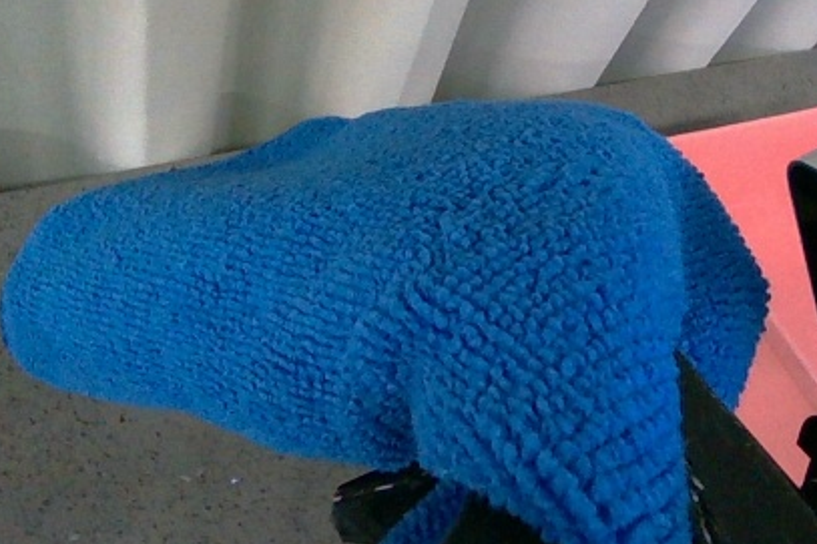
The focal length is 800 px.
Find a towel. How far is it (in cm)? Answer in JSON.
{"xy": [458, 288], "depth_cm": 8.1}
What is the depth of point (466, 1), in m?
0.514
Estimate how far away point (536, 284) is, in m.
0.078
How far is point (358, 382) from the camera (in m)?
0.087
